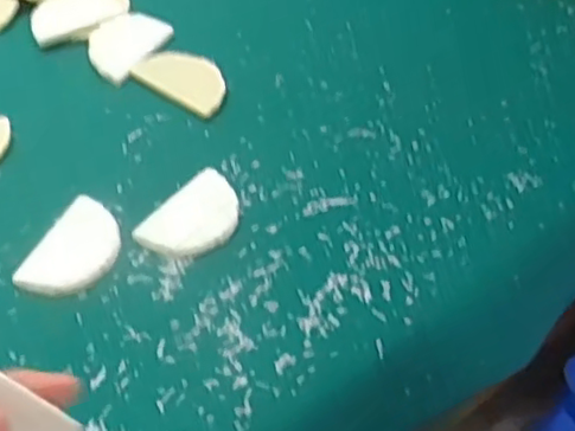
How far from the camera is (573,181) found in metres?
0.499

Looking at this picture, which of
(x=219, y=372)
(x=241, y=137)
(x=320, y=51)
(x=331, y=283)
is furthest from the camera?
(x=320, y=51)

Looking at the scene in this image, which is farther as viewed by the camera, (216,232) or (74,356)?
(216,232)

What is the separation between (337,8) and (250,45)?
8.4 centimetres

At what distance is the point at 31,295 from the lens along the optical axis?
0.422 m

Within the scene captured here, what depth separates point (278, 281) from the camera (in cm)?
44.4

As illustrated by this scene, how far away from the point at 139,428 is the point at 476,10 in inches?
16.36

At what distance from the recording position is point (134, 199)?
470mm

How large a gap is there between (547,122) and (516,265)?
0.410 ft

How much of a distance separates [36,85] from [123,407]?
0.811ft

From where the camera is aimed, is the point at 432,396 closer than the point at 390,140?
Yes

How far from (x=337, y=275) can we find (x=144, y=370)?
124 millimetres

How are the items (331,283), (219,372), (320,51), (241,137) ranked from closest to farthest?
(219,372) < (331,283) < (241,137) < (320,51)

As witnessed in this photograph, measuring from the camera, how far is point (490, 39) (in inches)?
23.19

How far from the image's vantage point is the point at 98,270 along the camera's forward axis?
0.437 metres

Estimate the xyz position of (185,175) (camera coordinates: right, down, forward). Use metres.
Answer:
(-0.065, -0.025, 0.484)

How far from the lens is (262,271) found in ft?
1.466

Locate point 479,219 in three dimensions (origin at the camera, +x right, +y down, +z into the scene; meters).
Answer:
(0.119, 0.003, 0.479)

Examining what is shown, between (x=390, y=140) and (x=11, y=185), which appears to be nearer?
(x=11, y=185)

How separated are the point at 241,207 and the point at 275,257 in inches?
1.63

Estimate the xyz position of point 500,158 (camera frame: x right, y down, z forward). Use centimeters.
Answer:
(14.2, -3.8, 51.6)

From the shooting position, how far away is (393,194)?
1.610 ft

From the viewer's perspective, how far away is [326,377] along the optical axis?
0.408 metres
